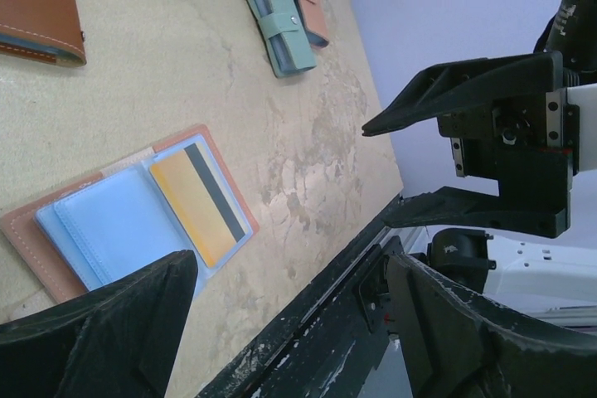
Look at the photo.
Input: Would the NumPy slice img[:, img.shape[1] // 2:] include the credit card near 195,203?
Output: no
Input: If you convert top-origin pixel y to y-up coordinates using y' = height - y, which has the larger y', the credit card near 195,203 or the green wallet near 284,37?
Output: the green wallet
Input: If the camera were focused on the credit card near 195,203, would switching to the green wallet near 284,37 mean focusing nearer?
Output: no
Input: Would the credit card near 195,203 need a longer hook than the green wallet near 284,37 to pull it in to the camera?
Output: no
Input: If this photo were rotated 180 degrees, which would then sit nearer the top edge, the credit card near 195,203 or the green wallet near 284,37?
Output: the credit card
